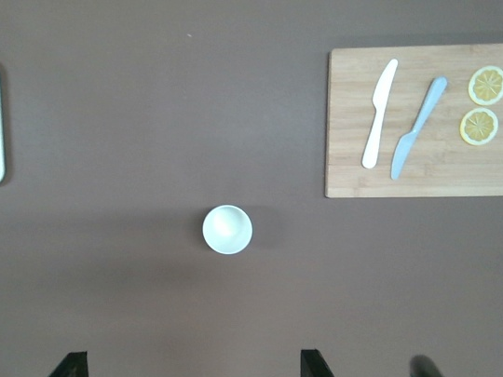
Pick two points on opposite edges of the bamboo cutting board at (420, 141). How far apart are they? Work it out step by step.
Actual size ≈ 23.7 cm
Edge pixels: (420, 47), (420, 195)
Size in the image = 195 - 47 = 148 px
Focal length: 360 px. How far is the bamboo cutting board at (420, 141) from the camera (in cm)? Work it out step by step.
Depth = focal length · actual size / size in the image = 360 · 23.7 / 148 = 57.6 cm
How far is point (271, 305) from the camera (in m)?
0.660
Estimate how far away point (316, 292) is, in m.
0.652
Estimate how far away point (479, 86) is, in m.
0.571
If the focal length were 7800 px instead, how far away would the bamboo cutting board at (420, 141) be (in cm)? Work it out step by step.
Depth = focal length · actual size / size in the image = 7800 · 23.7 / 148 = 1249.1 cm
